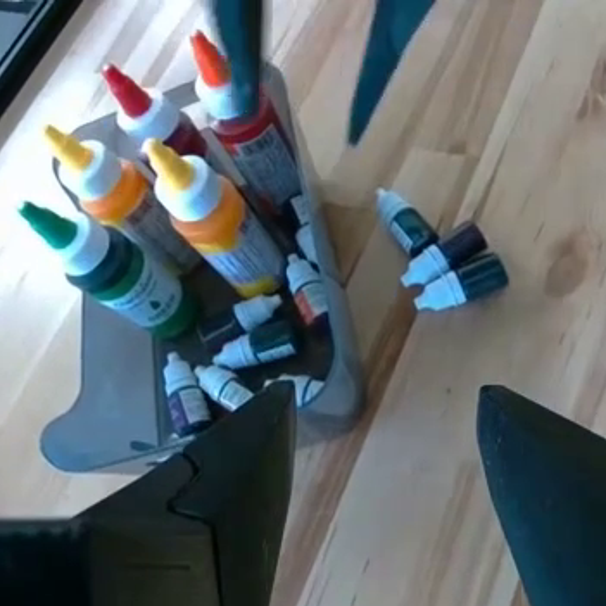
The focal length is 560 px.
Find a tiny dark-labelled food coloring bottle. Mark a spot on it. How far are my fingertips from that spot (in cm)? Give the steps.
Where the fingertips would meet: pixel (397, 413), depth: about 11.0 cm
Tiny dark-labelled food coloring bottle: pixel (463, 244), depth: about 29.3 cm
Ahead = object depth - fingertip depth = 29.3 - 11.0 = 18.3 cm
Right of the fingertips: about 5.2 cm
Down from the fingertips: about -5.6 cm
Straight-line distance = sqrt(ahead^2 + right^2 + down^2) = sqrt(18.3^2 + 5.2^2 + (-5.6)^2) = 19.8 cm
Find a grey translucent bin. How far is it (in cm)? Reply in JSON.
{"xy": [121, 363], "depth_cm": 33.6}
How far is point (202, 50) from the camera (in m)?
0.245
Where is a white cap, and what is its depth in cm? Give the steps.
Pixel: (152, 126)
Edge pixels: (130, 137), (166, 100)
Size in pixels = sqrt((166 - 130)^2 + (137 - 100)^2) = 52 px
Real size: about 2.5 cm
Depth = focal length * real size / size in pixels = 560 * 2.5 / 52 = 26.9 cm
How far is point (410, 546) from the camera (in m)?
0.258
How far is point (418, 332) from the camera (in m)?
0.298
